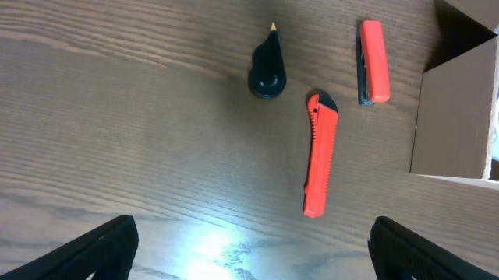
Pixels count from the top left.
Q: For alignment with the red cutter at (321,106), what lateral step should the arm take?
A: Right 85 mm
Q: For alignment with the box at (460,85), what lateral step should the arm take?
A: Right 220 mm
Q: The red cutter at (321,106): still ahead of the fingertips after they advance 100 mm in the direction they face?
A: Yes
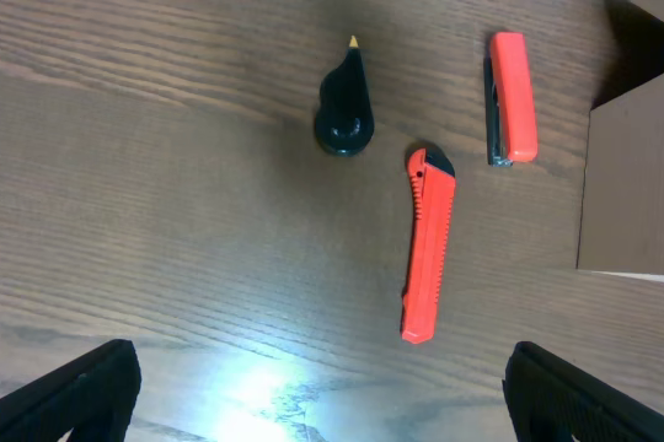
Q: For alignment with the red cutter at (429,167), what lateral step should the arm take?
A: Right 85 mm
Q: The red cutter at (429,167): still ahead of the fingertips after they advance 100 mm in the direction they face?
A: Yes
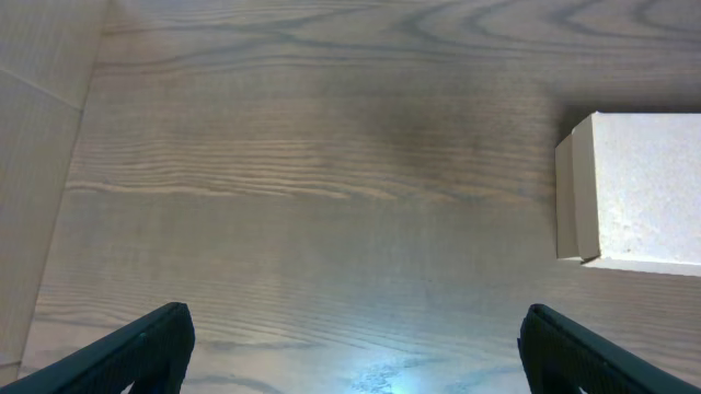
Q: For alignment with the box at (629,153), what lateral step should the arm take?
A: Right 249 mm
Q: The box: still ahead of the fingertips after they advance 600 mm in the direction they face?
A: No
